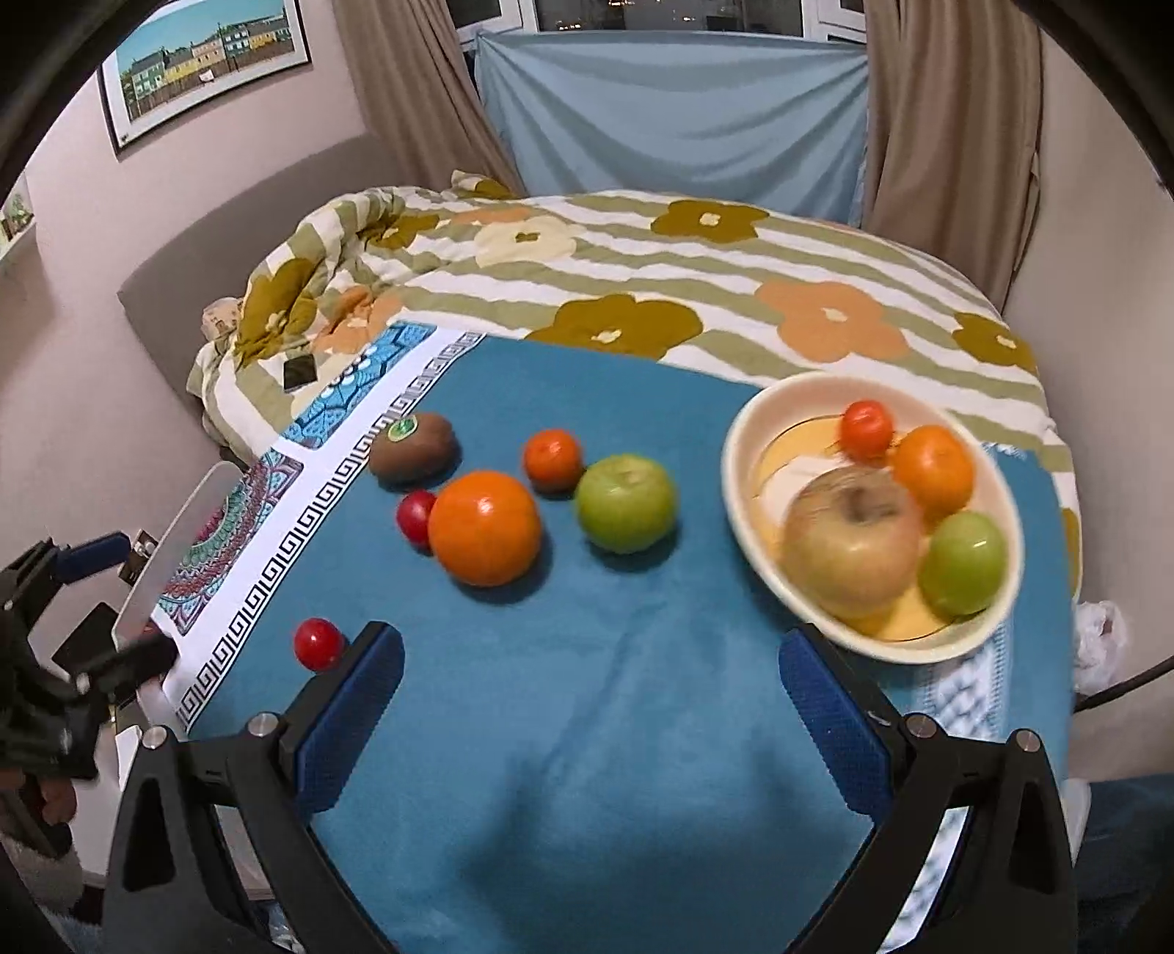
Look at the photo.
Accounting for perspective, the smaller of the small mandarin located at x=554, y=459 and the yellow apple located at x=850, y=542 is the small mandarin.
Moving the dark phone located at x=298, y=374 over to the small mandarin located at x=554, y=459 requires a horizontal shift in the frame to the right.
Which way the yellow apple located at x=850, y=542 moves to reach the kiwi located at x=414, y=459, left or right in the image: left.
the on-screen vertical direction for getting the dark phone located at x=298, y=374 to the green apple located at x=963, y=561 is down
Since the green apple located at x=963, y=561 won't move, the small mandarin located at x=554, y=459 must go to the right in the image to meet it.
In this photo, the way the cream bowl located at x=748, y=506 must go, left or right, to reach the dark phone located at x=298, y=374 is left.
